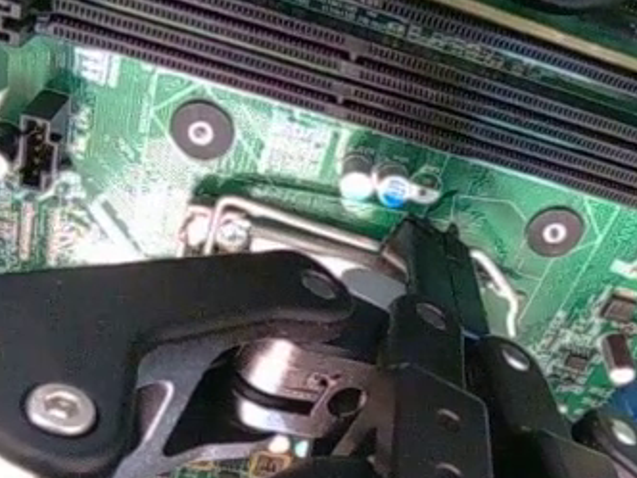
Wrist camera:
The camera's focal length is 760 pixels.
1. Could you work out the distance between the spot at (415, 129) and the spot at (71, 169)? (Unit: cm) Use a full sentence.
The real-world distance between the spot at (415, 129) and the spot at (71, 169) is approximately 7 centimeters.
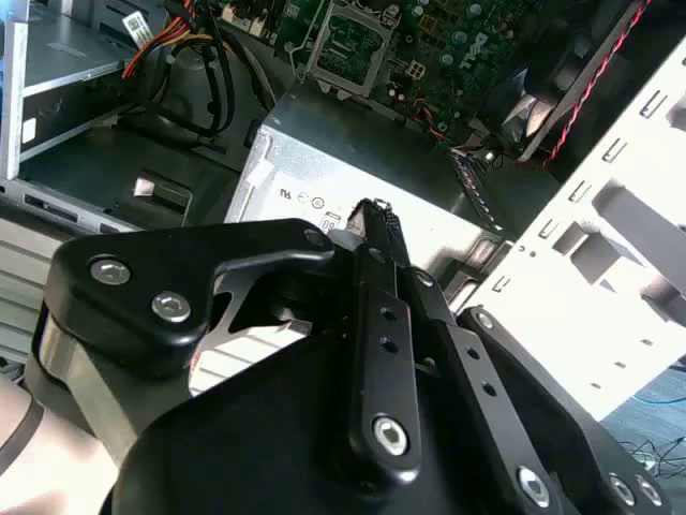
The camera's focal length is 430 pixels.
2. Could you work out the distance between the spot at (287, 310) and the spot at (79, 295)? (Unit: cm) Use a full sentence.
The real-world distance between the spot at (287, 310) and the spot at (79, 295) is approximately 5 centimeters.
